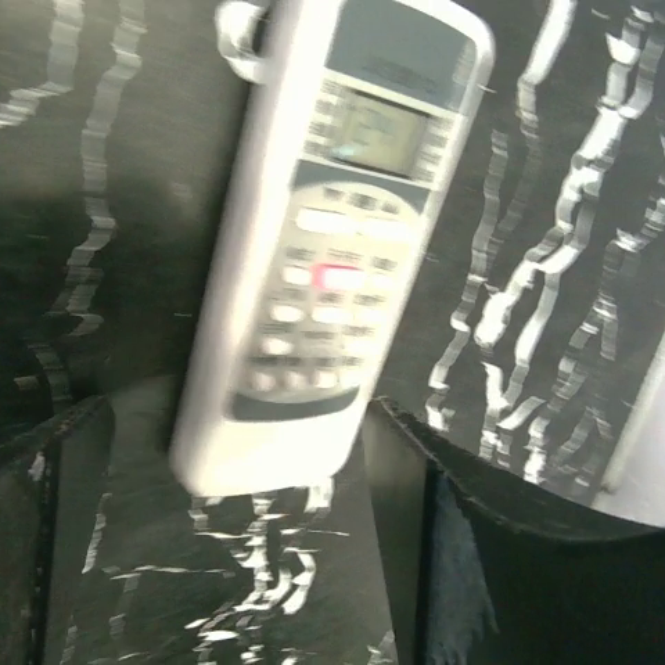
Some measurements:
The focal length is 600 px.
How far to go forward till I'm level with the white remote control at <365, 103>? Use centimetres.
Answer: 4.2 centimetres.
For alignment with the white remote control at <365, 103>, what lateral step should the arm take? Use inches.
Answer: 1.2 inches right.
